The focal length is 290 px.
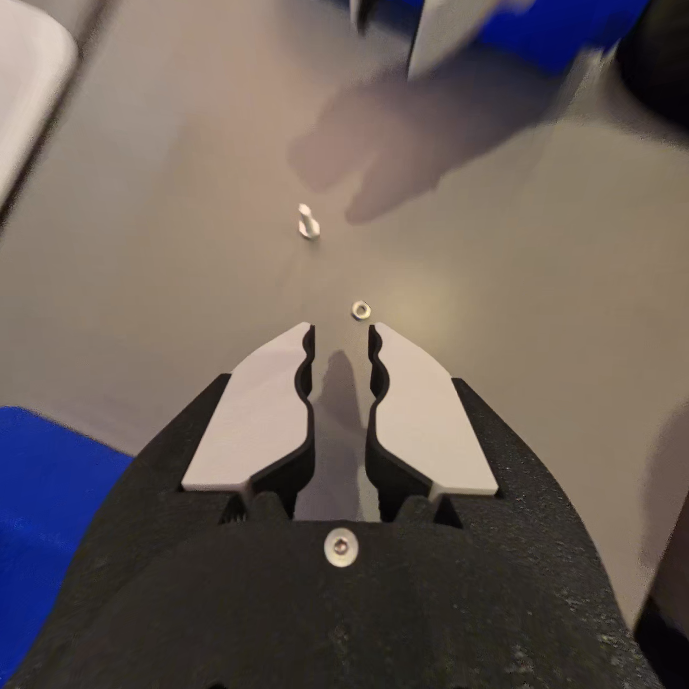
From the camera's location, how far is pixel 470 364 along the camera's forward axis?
0.230 meters

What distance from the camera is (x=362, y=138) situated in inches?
9.28

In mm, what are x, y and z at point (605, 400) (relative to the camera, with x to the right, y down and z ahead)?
(205, 44, 228)

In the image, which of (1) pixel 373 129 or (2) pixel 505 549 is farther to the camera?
(1) pixel 373 129

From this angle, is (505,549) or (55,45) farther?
(55,45)

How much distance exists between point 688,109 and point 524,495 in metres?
0.350

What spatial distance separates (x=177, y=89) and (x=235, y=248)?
0.457ft

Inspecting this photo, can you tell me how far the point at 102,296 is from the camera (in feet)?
0.762

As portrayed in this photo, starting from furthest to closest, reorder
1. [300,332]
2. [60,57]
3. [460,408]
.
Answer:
[60,57] > [300,332] > [460,408]

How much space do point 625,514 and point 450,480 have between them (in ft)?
0.882

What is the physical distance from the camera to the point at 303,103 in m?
0.236

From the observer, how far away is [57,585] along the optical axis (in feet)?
0.722

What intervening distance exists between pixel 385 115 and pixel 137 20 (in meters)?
0.219

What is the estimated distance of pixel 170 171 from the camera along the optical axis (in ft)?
0.771

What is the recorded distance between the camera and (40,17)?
23.4cm

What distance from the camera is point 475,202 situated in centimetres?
23.4

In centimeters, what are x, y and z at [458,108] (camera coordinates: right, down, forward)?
(9.3, -19.3, 23.6)
